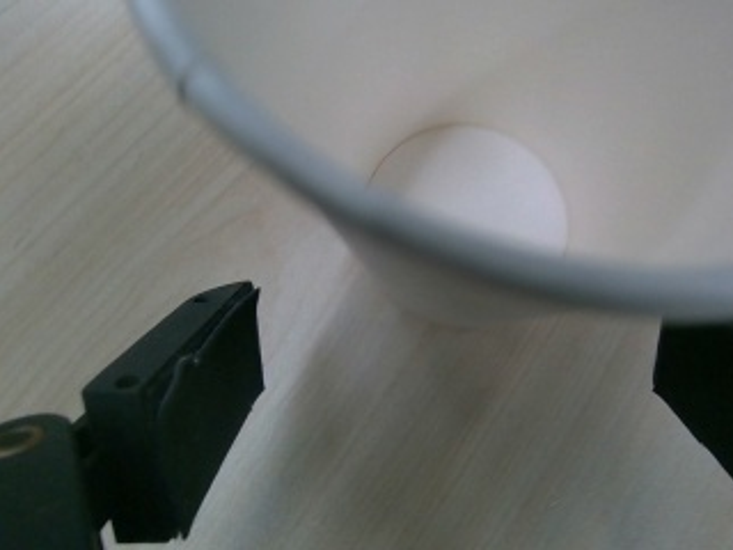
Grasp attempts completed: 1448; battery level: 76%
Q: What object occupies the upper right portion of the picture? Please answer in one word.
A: Cup
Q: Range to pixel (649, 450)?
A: 5.2 inches
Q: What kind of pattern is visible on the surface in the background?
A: The surface has a light wood-grain pattern.
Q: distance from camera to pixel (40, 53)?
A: 6.6 inches
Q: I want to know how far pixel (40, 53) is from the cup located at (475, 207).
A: 5.8 inches
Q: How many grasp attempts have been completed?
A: A total of 1448 grasp attempts have been completed.
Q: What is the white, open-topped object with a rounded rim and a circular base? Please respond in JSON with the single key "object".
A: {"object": "paper cup"}
